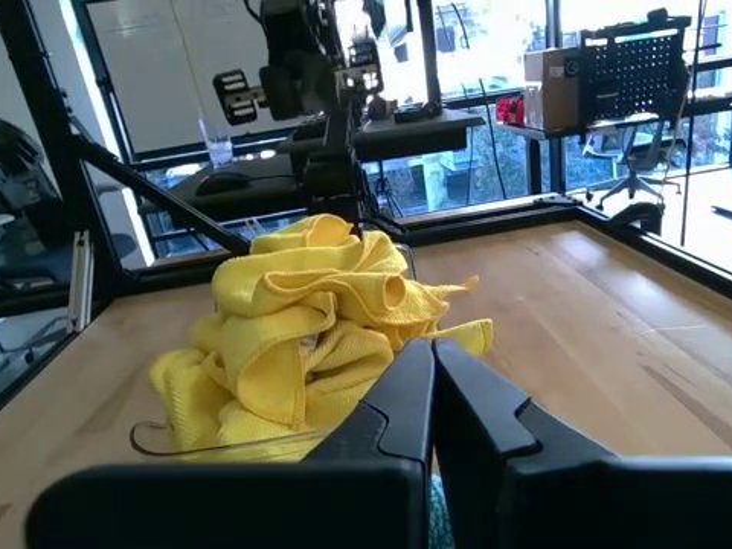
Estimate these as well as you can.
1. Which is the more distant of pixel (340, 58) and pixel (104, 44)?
pixel (104, 44)
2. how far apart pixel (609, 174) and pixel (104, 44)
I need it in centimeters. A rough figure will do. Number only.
331
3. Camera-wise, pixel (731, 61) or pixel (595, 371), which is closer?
pixel (595, 371)
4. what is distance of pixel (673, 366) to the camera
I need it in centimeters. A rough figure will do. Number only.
38
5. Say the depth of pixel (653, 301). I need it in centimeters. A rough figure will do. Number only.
49
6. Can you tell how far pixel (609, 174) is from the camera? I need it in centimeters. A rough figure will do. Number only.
339
